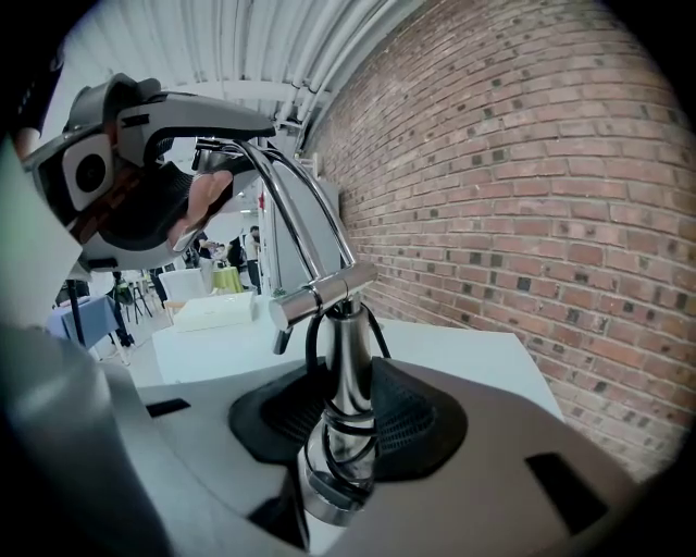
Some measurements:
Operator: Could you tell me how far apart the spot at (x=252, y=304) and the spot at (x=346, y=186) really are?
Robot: 113.6 cm.
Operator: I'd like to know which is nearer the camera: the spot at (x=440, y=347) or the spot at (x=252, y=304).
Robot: The spot at (x=440, y=347).
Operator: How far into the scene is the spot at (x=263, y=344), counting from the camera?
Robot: 44.5 cm.
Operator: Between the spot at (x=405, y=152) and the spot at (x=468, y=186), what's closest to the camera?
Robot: The spot at (x=468, y=186).
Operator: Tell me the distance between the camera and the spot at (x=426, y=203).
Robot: 66.5 cm.
